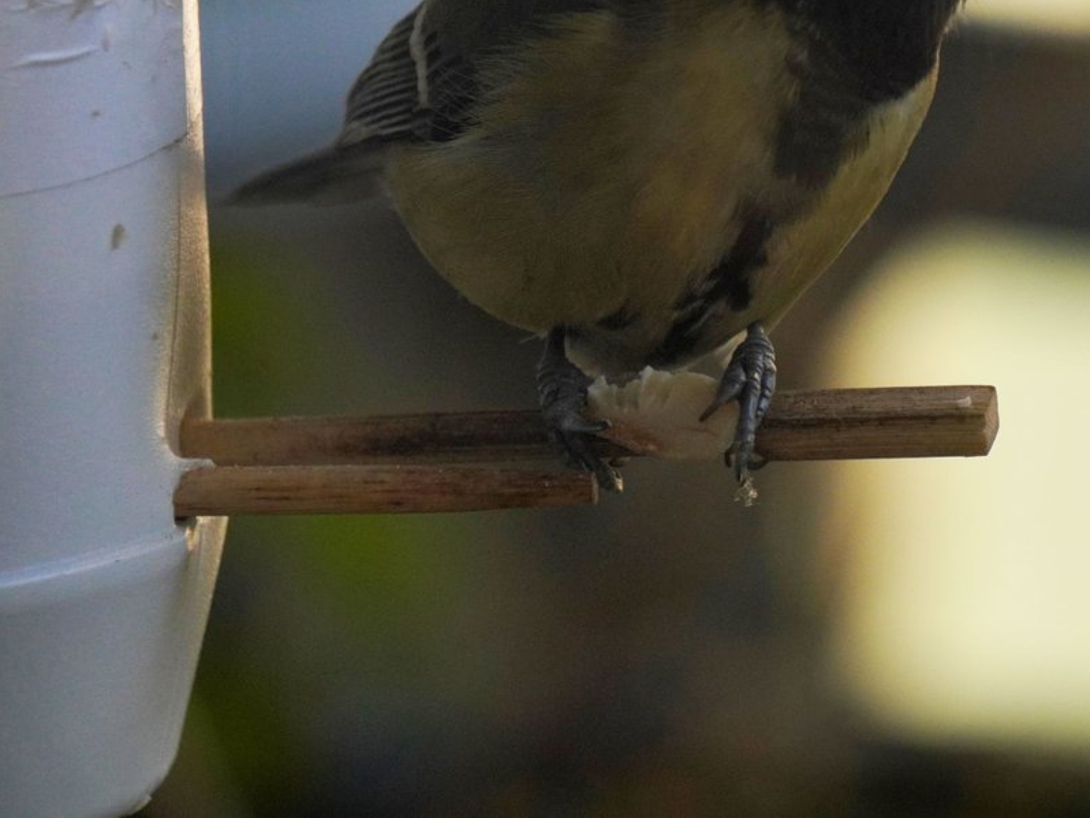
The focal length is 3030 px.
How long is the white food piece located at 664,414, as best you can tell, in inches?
Approximately 0.7 in.
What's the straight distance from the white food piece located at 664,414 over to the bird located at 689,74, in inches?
Approximately 1.6 in.
